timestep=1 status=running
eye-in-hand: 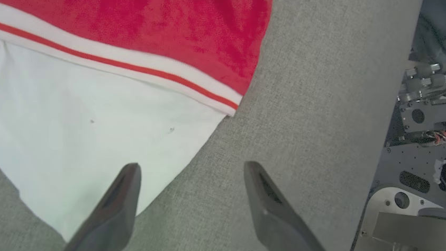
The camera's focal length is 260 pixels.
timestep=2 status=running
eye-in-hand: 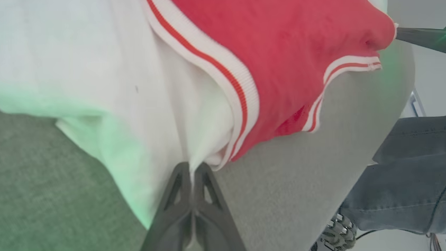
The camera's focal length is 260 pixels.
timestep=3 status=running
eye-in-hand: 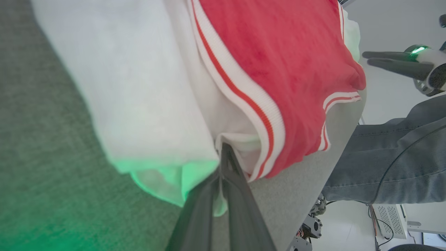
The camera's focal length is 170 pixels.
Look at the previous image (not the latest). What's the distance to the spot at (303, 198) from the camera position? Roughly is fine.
21 centimetres

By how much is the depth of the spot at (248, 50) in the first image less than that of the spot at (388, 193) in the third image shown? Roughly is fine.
29 centimetres

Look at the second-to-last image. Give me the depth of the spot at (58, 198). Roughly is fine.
9 centimetres

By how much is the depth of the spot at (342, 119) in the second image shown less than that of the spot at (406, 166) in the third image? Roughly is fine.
18 centimetres

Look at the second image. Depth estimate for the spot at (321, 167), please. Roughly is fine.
23 centimetres

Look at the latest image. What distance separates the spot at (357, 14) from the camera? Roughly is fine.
118 centimetres

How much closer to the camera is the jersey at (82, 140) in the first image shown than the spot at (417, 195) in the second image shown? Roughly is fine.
40 centimetres

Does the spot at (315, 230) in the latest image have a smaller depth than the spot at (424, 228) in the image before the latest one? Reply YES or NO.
YES

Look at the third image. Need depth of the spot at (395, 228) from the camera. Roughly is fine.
97 centimetres

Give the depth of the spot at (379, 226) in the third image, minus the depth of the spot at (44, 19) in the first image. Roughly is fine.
88 centimetres

